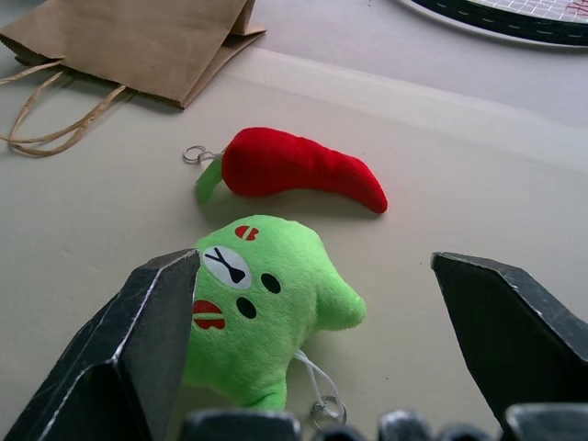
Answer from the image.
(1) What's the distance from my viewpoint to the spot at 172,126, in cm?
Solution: 28.3 centimeters
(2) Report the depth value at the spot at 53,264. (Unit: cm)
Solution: 21.6 centimeters
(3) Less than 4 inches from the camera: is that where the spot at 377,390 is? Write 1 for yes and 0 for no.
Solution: 0
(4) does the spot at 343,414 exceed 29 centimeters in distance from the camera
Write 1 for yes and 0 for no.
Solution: 0
